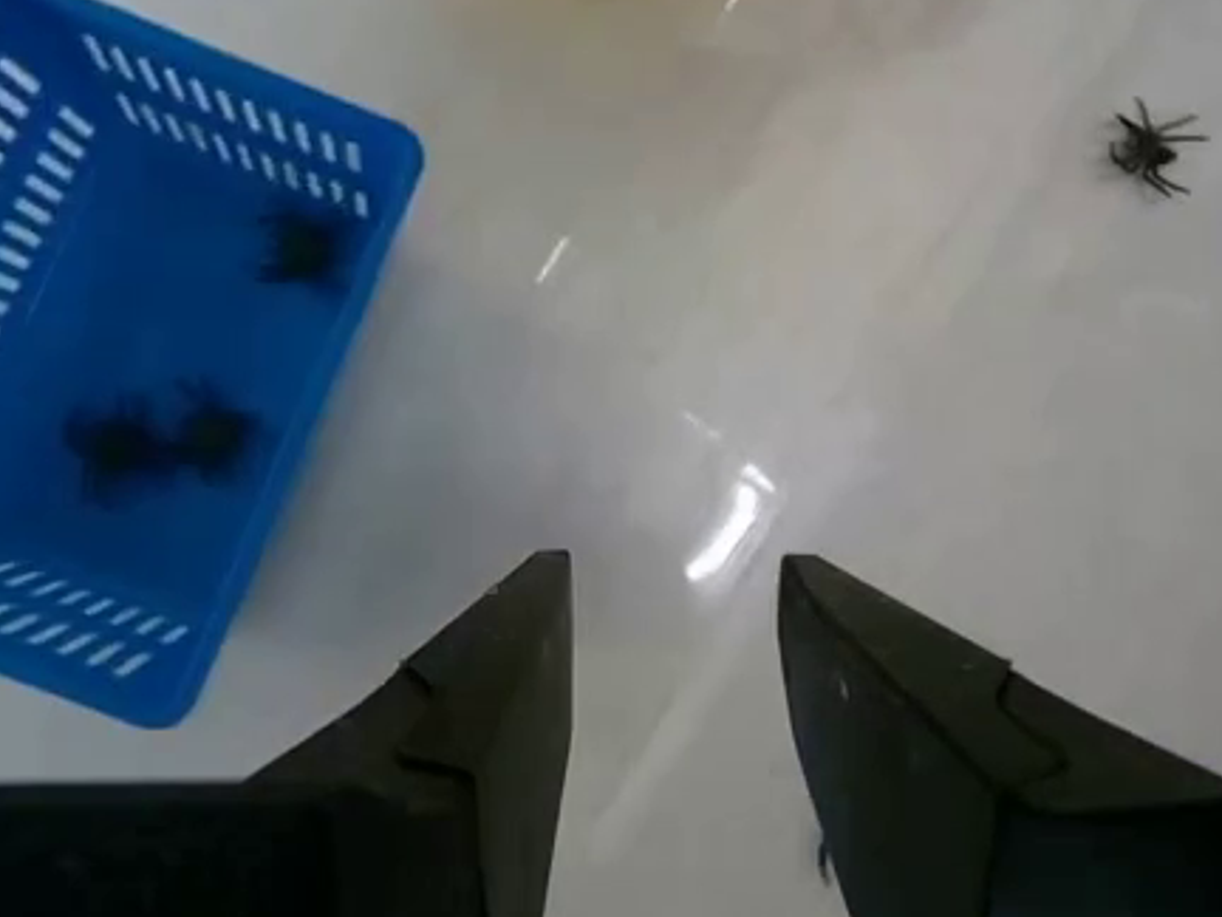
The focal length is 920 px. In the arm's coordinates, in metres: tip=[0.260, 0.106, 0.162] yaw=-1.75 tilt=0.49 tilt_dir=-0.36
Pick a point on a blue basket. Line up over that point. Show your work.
Blue basket: pixel (43, 287)
Where the gripper would land: (580, 573)
Gap right in the picture ≈ -0.155 m
Gap up in the picture ≈ 0.082 m
Picture right, in the arm's axes = (cos(yaw), sin(yaw)) = (cos(-1.75), sin(-1.75)) = (-0.178, -0.984)
Picture up, in the arm's axes = (-sin(yaw), cos(yaw)) = (0.984, -0.178)
Move = gap right × picture right + gap up × picture up = -0.155 × (-0.178, -0.984) + 0.082 × (0.984, -0.178) = (0.108, 0.138) m
Goal = tip + move = (0.260, 0.106) + (0.108, 0.138) = (0.368, 0.244) m
Length of the move = √(0.108² + 0.138²) = 0.175 m
Lined up before the move (within 0.02 m)? 0.175 ≥ 0.02, so no
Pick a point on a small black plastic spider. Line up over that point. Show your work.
Small black plastic spider: pixel (213, 437)
Where the gripper would land: (580, 573)
Gap right in the picture ≈ -0.106 m
Gap up in the picture ≈ 0.039 m
Picture right, in the arm's axes = (cos(yaw), sin(yaw)) = (cos(-1.75), sin(-1.75)) = (-0.178, -0.984)
Picture up, in the arm's axes = (-sin(yaw), cos(yaw)) = (0.984, -0.178)
Move = gap right × picture right + gap up × picture up = -0.106 × (-0.178, -0.984) + 0.039 × (0.984, -0.178) = (0.057, 0.097) m
Goal = tip + move = (0.260, 0.106) + (0.057, 0.097) = (0.317, 0.203) m
Length of the move = √(0.057² + 0.097²) = 0.113 m
Lined up before the move (within 0.02 m)? 0.113 ≥ 0.02, so no
